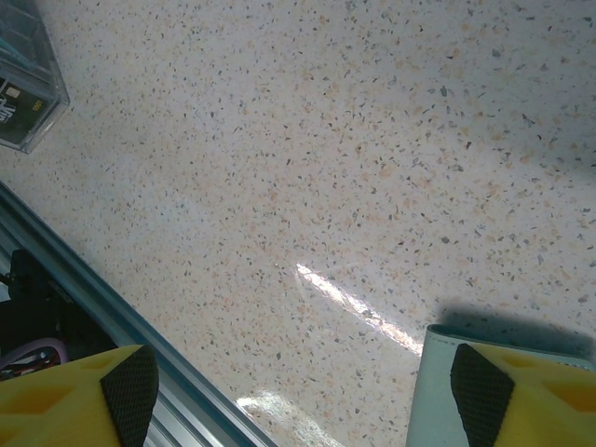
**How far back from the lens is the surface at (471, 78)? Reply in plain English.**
17.3 centimetres.

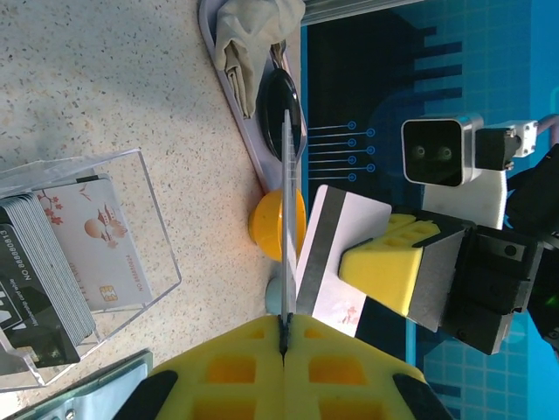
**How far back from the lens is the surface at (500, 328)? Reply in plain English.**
17.9 centimetres.

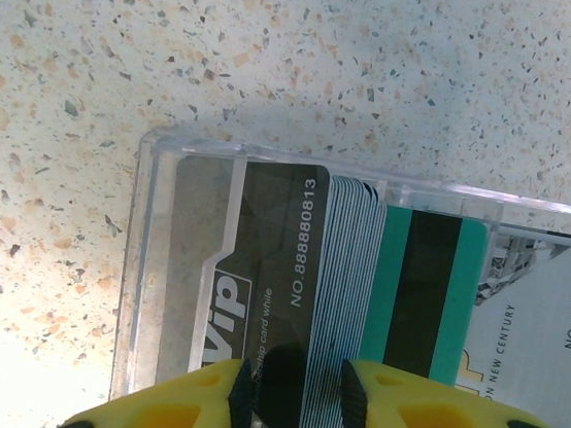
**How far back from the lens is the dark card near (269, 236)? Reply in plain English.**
8.8 centimetres.

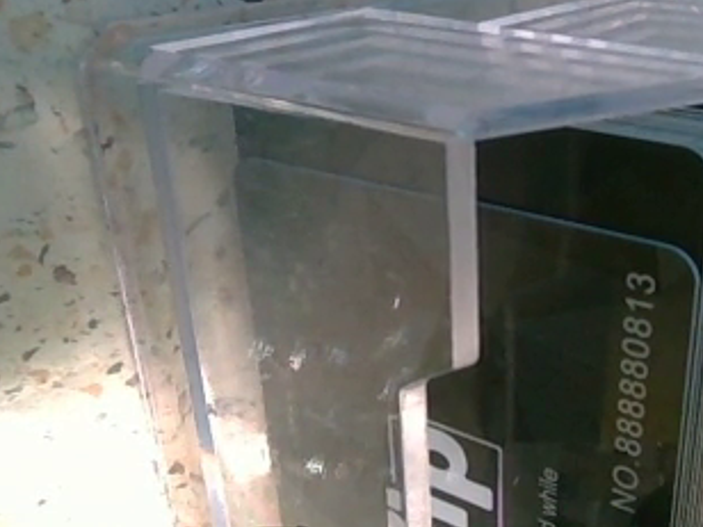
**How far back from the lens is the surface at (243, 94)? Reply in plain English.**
8.6 centimetres.

